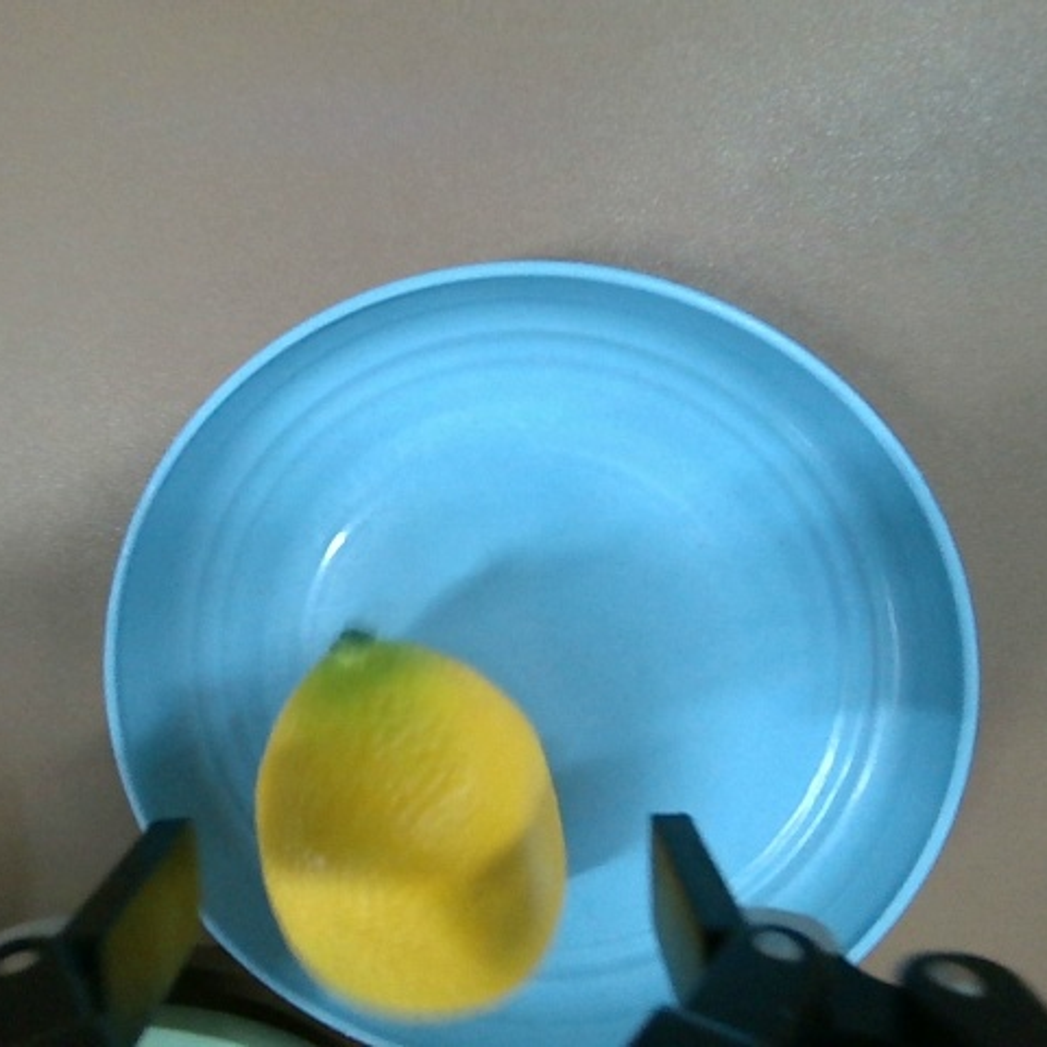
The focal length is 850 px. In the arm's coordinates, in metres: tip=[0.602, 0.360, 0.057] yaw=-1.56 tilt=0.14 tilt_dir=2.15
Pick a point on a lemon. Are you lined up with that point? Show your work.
Lemon: at (411, 829)
Spot straight below the gripper: (425, 834)
Offset right in the picture: about -0.003 m
Offset up in the picture: about 0.001 m
Picture right, in the arm's axes = (cos(yaw), sin(yaw)) = (cos(-1.56), sin(-1.56)) = (0.011, -1.000)
Picture up, in the arm's axes = (-sin(yaw), cos(yaw)) = (1.000, 0.011)
Move = offset right * picture right + offset up * picture up = -0.003 * (0.011, -1.000) + 0.001 * (1.000, 0.011) = (0.001, 0.003) m
Target = tip + move = (0.602, 0.360) + (0.001, 0.003) = (0.603, 0.363) m
Length of the move = sqrt(0.001^2 + 0.003^2) = 0.003 m
Lined up (within 0.02 m)? 0.003 < 0.02, so yes
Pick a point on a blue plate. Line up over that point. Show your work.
Blue plate: at (574, 478)
Spot straight below the gripper: (425, 834)
Offset right in the picture: about 0.028 m
Offset up in the picture: about 0.063 m
Picture right, in the arm's axes = (cos(yaw), sin(yaw)) = (cos(-1.56), sin(-1.56)) = (0.011, -1.000)
Picture up, in the arm's axes = (-sin(yaw), cos(yaw)) = (1.000, 0.011)
Move = offset right * picture right + offset up * picture up = 0.028 * (0.011, -1.000) + 0.063 * (1.000, 0.011) = (0.063, -0.027) m
Target = tip + move = (0.602, 0.360) + (0.063, -0.027) = (0.665, 0.333) m
Length of the move = sqrt(0.063^2 + (-0.027)^2) = 0.069 m
Already lined up (within 0.02 m)? 0.069 >= 0.02, so no
